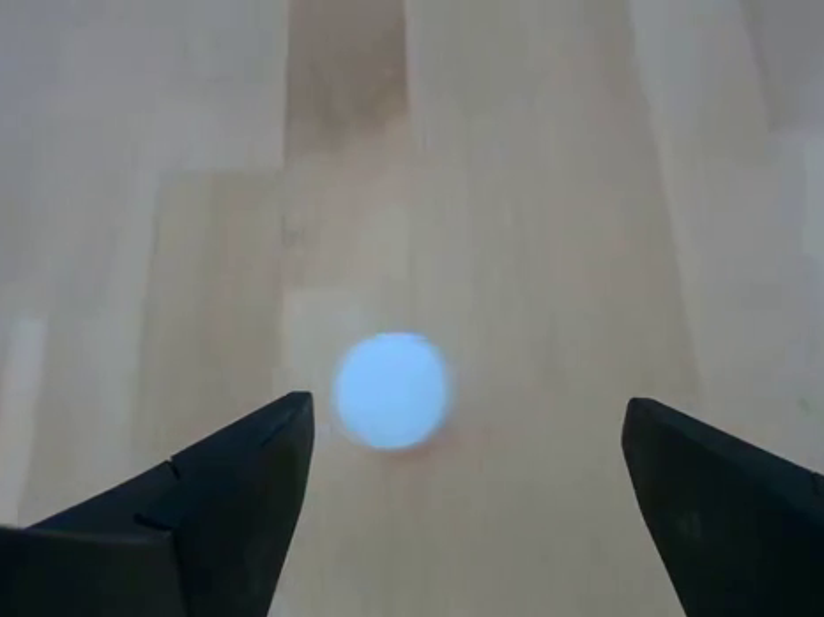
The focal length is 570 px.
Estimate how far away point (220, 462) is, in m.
0.07
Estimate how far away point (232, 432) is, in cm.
8.5
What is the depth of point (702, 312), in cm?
19.7
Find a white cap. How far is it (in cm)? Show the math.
Location: (391, 389)
Edge pixels: (391, 333), (391, 449)
Size in pixels = 449 − 333 = 116 px
True size ≈ 2.6 cm
Depth = focal length × true size / size in pixels = 570 × 2.6 / 116 = 12.8 cm
